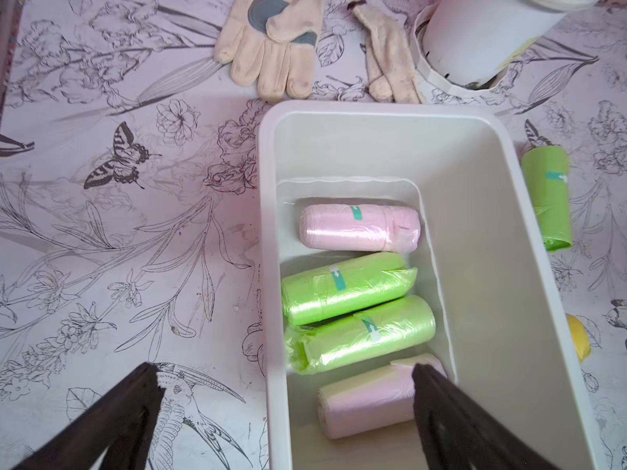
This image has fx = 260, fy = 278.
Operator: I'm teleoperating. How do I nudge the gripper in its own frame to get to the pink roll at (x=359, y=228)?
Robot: 79 millimetres to the right; 40 millimetres down; 196 millimetres forward
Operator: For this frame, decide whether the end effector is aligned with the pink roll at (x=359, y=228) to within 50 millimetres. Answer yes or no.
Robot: No
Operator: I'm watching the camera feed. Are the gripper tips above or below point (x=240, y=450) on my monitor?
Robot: Above
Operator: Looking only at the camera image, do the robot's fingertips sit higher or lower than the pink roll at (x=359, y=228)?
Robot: Lower
